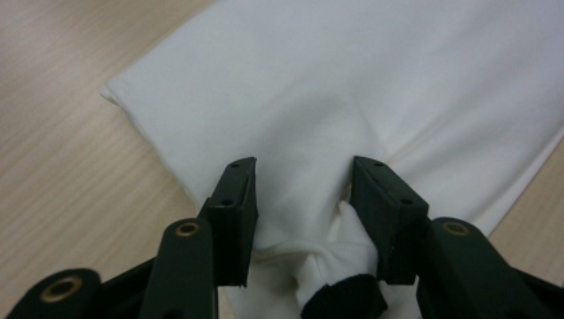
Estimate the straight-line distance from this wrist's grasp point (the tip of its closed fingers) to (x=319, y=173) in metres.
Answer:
0.005

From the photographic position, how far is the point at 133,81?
0.160 m

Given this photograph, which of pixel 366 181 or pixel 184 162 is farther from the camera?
pixel 184 162

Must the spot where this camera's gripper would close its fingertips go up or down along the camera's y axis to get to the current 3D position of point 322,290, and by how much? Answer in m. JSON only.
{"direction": "down", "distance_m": 0.030}

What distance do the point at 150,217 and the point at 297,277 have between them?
0.072 m

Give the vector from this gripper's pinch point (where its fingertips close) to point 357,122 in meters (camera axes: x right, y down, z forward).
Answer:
(0.024, -0.023, 0.019)

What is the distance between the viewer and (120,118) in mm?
156

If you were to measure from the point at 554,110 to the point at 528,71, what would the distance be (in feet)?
0.096

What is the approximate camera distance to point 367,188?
0.090 meters

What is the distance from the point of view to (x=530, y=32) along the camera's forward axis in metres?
0.162

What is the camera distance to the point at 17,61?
19.8 centimetres

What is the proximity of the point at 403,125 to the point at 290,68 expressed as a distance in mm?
67

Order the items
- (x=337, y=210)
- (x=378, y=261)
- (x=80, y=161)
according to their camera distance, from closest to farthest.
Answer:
(x=378, y=261) < (x=337, y=210) < (x=80, y=161)

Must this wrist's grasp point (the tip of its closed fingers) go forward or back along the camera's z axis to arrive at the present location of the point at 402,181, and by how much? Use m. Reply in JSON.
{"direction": "back", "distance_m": 0.028}

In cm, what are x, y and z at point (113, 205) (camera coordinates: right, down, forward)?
(-7.6, 2.1, 13.1)

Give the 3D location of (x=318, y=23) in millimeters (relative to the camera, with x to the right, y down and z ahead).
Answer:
(22, -80, 168)

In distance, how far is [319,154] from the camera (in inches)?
4.73

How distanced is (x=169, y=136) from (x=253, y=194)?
6.1 cm

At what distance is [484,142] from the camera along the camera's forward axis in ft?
0.405

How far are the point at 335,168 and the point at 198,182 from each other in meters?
0.055

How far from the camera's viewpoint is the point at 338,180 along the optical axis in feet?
0.364

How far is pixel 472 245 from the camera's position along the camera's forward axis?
0.062 m

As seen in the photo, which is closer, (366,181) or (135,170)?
(366,181)

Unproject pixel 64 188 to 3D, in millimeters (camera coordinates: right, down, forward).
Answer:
(-106, 14, 140)

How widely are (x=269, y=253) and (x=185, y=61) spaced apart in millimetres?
123

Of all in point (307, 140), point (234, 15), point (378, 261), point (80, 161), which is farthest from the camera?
point (234, 15)

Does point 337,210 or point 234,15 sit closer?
point 337,210
